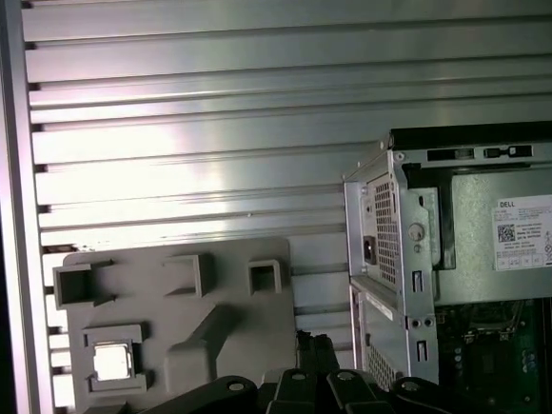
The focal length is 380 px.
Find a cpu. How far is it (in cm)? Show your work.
Location: (112, 361)
Endpoints: (93, 362), (130, 360)
Size in the image = sqrt((130 - 93)^2 + (362 - 360)^2) = 37 px
True size: about 3.4 cm
Distance = focal length * true size / size in the image = 380 * 3.4 / 37 = 34.9 cm
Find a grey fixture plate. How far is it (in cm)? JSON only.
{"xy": [232, 283], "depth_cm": 36.7}
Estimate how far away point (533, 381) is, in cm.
36.7
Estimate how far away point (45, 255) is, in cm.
36.6
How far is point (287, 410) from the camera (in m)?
0.090
